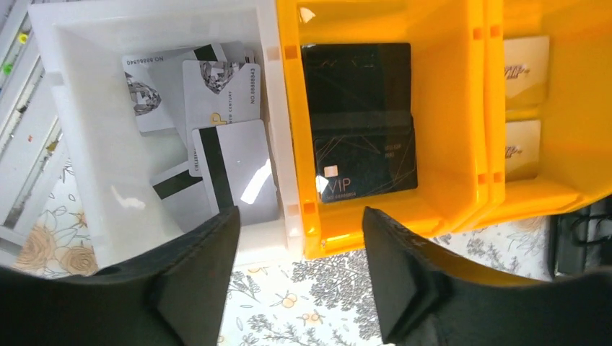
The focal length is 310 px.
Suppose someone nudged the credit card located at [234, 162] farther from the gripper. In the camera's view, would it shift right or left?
left
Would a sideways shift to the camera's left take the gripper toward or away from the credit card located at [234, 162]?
toward
